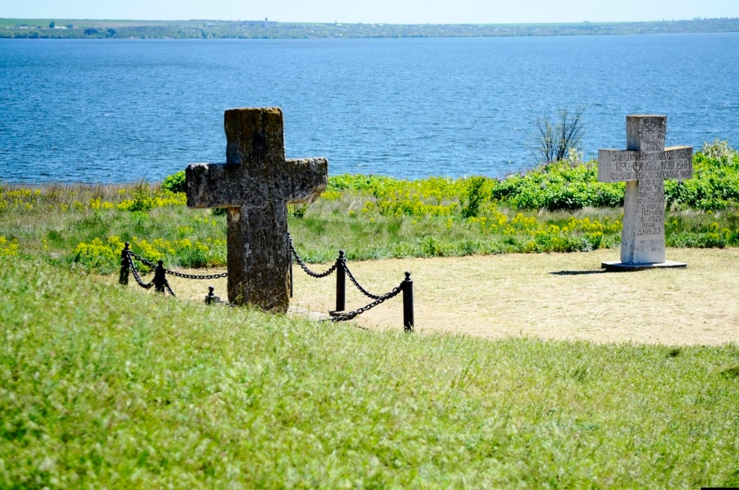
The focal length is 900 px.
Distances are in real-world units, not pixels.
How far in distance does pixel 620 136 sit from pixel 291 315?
53030 mm

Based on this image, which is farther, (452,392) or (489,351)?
(489,351)

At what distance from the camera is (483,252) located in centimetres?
1760

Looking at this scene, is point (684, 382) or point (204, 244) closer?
point (684, 382)

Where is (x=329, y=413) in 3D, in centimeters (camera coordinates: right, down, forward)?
(-28, 120, 637)

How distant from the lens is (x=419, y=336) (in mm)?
9983

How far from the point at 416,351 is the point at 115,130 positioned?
182 ft

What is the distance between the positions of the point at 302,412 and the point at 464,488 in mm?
1265

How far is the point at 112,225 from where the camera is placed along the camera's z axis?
18.3 metres

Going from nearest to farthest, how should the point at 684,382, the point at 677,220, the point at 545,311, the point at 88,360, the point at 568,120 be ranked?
the point at 88,360 < the point at 684,382 < the point at 545,311 < the point at 677,220 < the point at 568,120

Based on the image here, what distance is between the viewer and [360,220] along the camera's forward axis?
65.9 feet

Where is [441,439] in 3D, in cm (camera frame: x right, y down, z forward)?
(51, 138, 637)

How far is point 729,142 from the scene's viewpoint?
5362 cm

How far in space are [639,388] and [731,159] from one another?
20696 millimetres

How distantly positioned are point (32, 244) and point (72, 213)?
4.54 metres

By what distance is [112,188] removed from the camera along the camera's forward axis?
27.4 m

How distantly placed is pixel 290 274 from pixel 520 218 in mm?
8490

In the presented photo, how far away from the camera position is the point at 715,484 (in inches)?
249

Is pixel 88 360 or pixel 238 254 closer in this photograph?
pixel 88 360

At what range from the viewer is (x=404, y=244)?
1780 cm

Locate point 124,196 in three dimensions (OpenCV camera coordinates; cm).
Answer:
(-674, -132, 2471)

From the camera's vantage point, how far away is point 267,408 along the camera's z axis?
20.2ft

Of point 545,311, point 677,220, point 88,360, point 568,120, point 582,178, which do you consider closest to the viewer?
point 88,360
